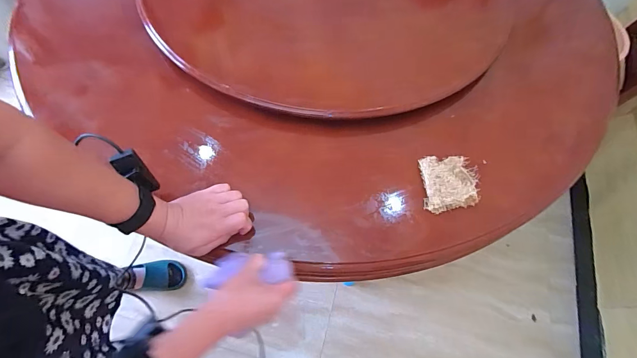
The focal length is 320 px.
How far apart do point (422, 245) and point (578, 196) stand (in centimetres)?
125.8

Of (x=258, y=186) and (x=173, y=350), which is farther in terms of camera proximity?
(x=258, y=186)

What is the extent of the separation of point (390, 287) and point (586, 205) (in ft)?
2.84

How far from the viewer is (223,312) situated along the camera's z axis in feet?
1.28

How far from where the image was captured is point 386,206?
521mm

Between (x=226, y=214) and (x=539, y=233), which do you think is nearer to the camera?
(x=226, y=214)

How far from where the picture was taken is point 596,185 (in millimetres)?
1253

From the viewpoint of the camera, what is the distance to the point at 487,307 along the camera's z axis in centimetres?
119.2

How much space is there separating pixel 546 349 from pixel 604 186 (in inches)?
25.65

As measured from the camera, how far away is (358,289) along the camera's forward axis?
120.1 cm

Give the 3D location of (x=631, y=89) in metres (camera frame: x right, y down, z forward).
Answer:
(1.018, -0.292, 1.041)

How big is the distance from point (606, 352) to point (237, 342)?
1.24 m

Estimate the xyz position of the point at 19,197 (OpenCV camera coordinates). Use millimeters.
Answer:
(-290, 18, 310)

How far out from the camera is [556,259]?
4.364 feet

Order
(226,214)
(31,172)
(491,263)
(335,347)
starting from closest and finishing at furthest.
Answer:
(31,172), (226,214), (335,347), (491,263)

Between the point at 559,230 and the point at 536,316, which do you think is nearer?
the point at 536,316

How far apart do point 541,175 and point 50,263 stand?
84.5cm

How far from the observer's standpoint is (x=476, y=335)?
1153 mm

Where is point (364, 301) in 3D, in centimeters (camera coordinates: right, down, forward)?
(17.0, 45.6, 118.8)

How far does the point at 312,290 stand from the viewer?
1.19 metres

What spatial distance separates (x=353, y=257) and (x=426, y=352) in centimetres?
87.2

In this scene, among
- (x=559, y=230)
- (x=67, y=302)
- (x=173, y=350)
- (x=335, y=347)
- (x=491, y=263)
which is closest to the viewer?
(x=173, y=350)

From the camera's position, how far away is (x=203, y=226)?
451 mm
